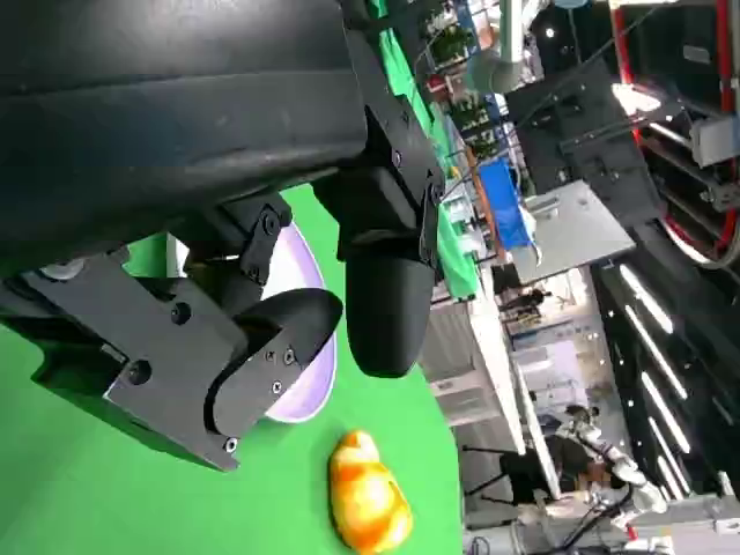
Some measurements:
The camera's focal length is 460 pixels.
**How much more distant from the viewpoint is the point at column 449, row 231 than the point at column 343, row 443? Report lengths in cm. Roughly is fine.**
74

**Say which is more distant from the camera: the point at column 613, row 152 or the point at column 322, row 400.**
point at column 613, row 152

**Estimate depth: the point at column 118, row 497. Report lengths in cm. Roughly is fine.**
21

